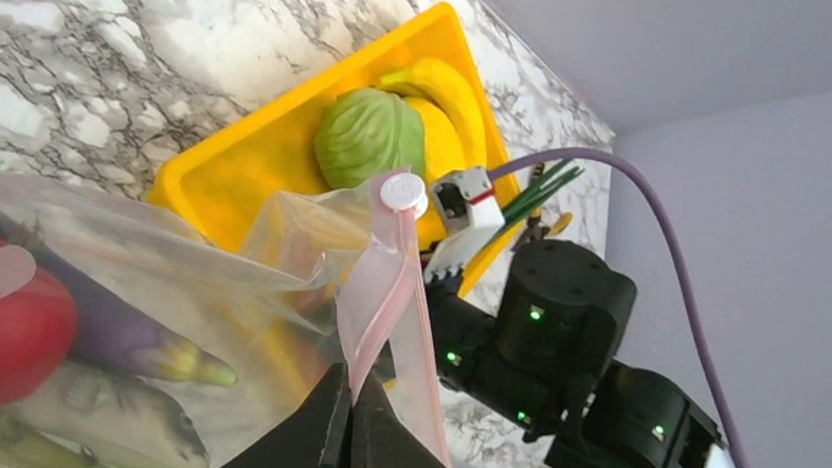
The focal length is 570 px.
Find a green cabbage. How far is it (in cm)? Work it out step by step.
Pixel: (369, 134)
Edge pixels: (314, 145), (422, 127)
Size in the image = sqrt((422 - 314)^2 + (145 - 127)^2) = 109 px
True size: about 9.2 cm
Distance from the camera = focal length * true size / size in the image = 570 * 9.2 / 109 = 48.1 cm
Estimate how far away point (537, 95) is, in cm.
79.2
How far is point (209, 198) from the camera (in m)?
0.43
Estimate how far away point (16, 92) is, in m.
0.34
